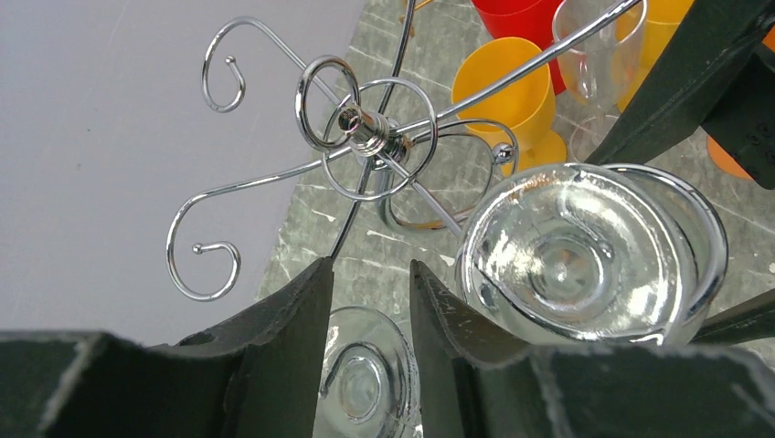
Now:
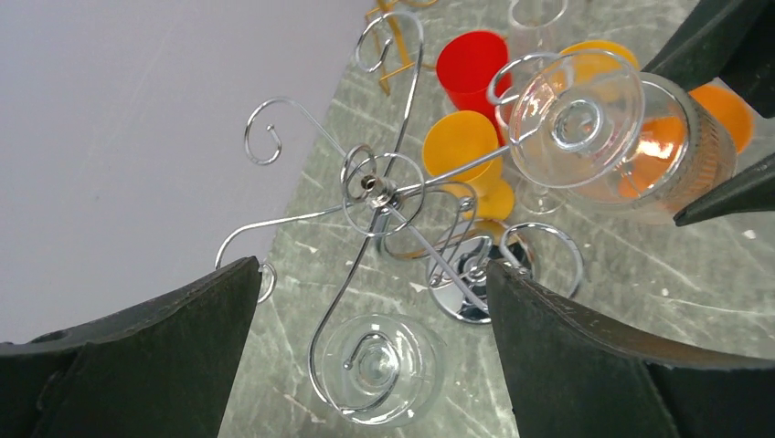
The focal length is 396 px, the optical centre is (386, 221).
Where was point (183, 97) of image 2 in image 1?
[169, 44]
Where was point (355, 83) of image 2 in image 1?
[375, 25]
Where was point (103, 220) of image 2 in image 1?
[89, 190]
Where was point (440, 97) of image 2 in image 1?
[475, 33]
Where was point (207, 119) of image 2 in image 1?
[202, 71]
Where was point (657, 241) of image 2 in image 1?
[762, 201]
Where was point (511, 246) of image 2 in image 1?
hidden
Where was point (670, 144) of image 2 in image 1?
out of view
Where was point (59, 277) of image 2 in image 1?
[45, 255]
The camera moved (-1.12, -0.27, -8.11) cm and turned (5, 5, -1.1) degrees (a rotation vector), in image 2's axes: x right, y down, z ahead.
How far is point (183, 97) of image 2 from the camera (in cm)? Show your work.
Same point in image 1: (169, 44)
Lens distortion: small
Corrected for the turn = (169, 44) rotated by (-5, -5, 1.1) degrees = (134, 72)
Shift in x = 134 - 183 = -49 px
Pixels from centre = 134 - 386 = -252 px
Depth = (focal length * move right - pixels from centre * move ahead) / shift = (396 * (-1.12) - (-252) * (-8.11)) / (-49) = (-443.52 - 2043.72) / (-49) = -2487.24 / (-49) = 50.8 cm
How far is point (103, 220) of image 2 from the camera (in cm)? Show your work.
Same point in image 1: (89, 190)
Lens distortion: small
Corrected for the turn = (89, 190) rotated by (-5, -5, 1.1) degrees = (33, 217)
Shift in x = 33 - 103 = -70 px
Pixels from centre = 33 - 386 = -353 px
Depth = (focal length * move right - pixels from centre * move ahead) / shift = (396 * (-1.12) - (-353) * (-8.11)) / (-70) = (-443.52 - 2862.83) / (-70) = -3306.35 / (-70) = 47.2 cm
